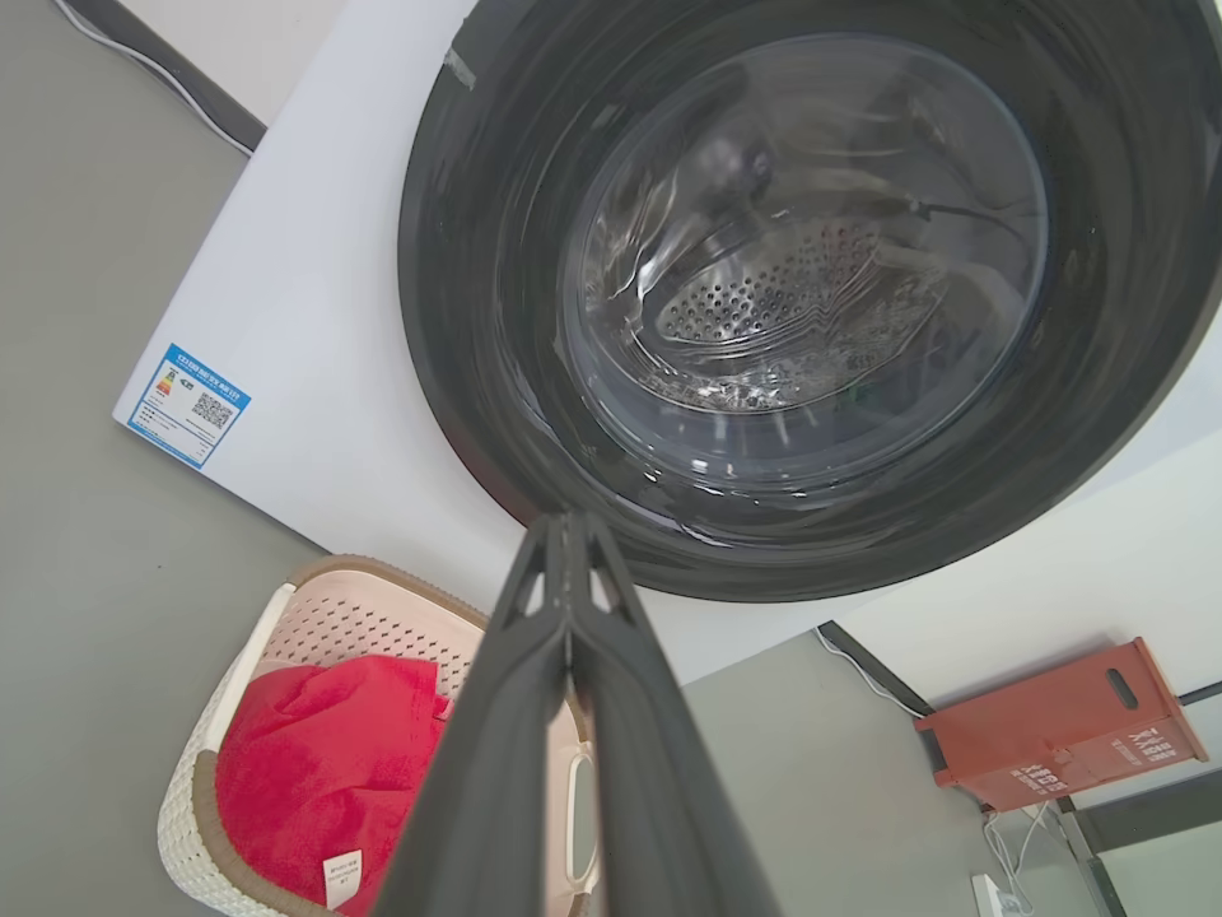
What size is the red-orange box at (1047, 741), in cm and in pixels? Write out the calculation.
True span ≈ 44.1 cm
Opposite edges: (935, 780), (1175, 698)
Span in the image = √((1175 - 935)² + (780 - 698)²) = 254 px
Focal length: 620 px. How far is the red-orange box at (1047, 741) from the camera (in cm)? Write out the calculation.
Depth = focal length · true span / span in the image = 620 · 44.1 / 254 = 107.6 cm
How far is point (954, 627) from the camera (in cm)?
114.8
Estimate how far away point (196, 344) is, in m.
0.418
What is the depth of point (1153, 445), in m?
0.419
